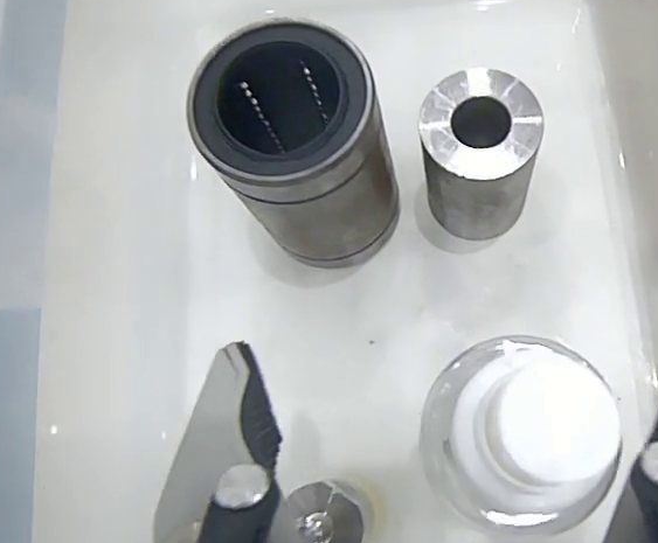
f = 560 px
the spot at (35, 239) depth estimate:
16 centimeters.
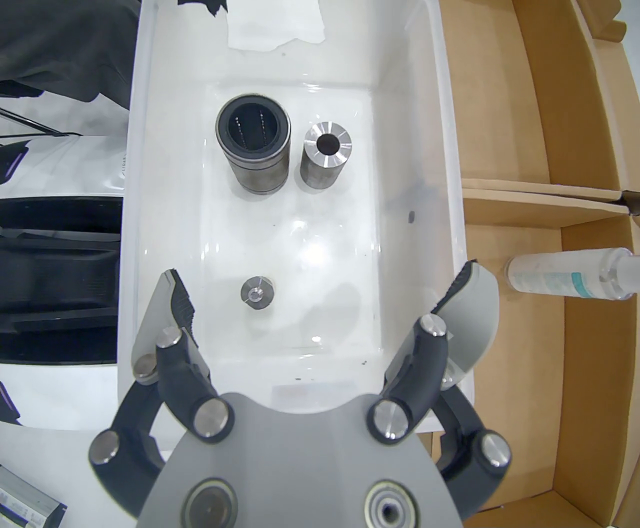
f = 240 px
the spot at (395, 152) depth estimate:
21 centimeters.
